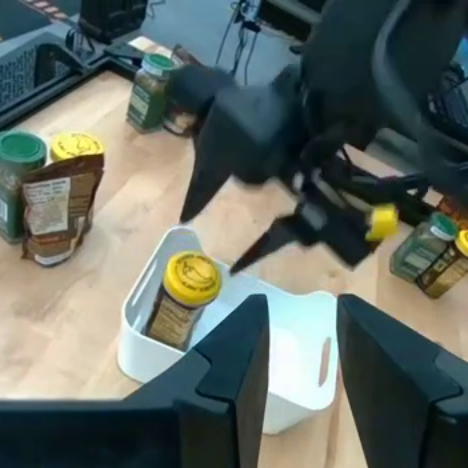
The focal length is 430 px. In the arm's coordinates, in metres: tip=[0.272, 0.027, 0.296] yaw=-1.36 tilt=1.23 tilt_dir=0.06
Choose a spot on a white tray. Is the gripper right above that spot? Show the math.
White tray: pixel (303, 314)
Going straight down, the gripper lands: below the image
Error right in the image ≈ 0.142 m
Error up in the image ≈ 0.241 m
Image right, in the arm's axes = (cos(yaw), sin(yaw)) = (cos(-1.36), sin(-1.36)) = (0.209, -0.978)
Image up, in the arm's axes = (-sin(yaw), cos(yaw)) = (0.978, 0.209)
Move = error right × image right + error up × image up = 0.142 × (0.209, -0.978) + 0.241 × (0.978, 0.209) = (0.265, -0.089) m
Goal = tip + move = (0.272, 0.027) + (0.265, -0.089) = (0.537, -0.062) m
Length of the move = √(0.265² + (-0.089)²) = 0.280 m
Lined up (within 0.02 m)? 0.280 ≥ 0.02, so no
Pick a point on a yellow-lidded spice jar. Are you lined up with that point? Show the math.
Yellow-lidded spice jar: pixel (191, 287)
Going straight down, the gripper lands: below the image
Error right in the image ≈ 0.003 m
Error up in the image ≈ 0.168 m
Image right, in the arm's axes = (cos(yaw), sin(yaw)) = (cos(-1.36), sin(-1.36)) = (0.209, -0.978)
Image up, in the arm's axes = (-sin(yaw), cos(yaw)) = (0.978, 0.209)
Move = error right × image right + error up × image up = 0.003 × (0.209, -0.978) + 0.168 × (0.978, 0.209) = (0.165, 0.032) m
Goal = tip + move = (0.272, 0.027) + (0.165, 0.032) = (0.437, 0.059) m
Length of the move = √(0.165² + 0.032²) = 0.168 m
Lined up (within 0.02 m)? 0.168 ≥ 0.02, so no
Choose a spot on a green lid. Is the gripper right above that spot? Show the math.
Green lid: pixel (19, 148)
Going straight down, the gripper lands: below the image
Error right in the image ≈ -0.171 m
Error up in the image ≈ 0.273 m
Image right, in the arm's axes = (cos(yaw), sin(yaw)) = (cos(-1.36), sin(-1.36)) = (0.209, -0.978)
Image up, in the arm's axes = (-sin(yaw), cos(yaw)) = (0.978, 0.209)
Move = error right × image right + error up × image up = -0.171 × (0.209, -0.978) + 0.273 × (0.978, 0.209) = (0.231, 0.224) m
Goal = tip + move = (0.272, 0.027) + (0.231, 0.224) = (0.503, 0.251) m
Length of the move = √(0.231² + 0.224²) = 0.322 m
Lined up (within 0.02 m)? 0.322 ≥ 0.02, so no
